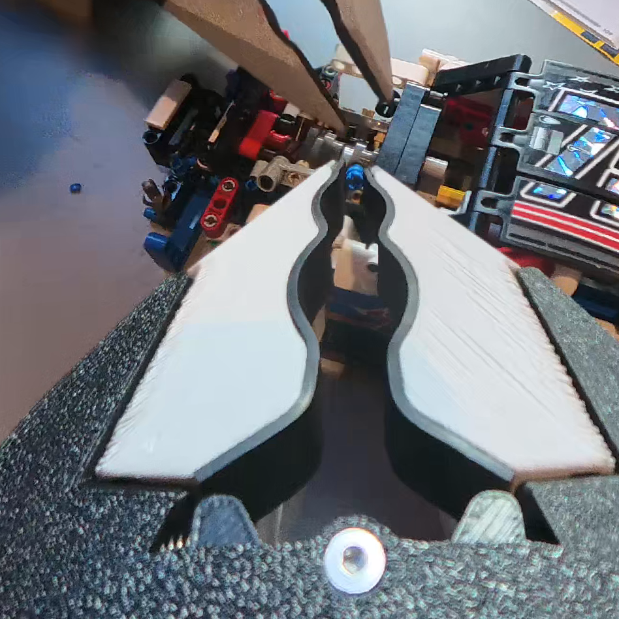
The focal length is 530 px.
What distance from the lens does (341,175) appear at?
130mm

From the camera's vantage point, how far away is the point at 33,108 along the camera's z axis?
0.813 ft

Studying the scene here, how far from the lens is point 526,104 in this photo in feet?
0.524

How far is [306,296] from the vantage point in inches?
3.86

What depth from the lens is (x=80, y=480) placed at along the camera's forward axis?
7.0cm

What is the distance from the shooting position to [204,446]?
7.1 centimetres
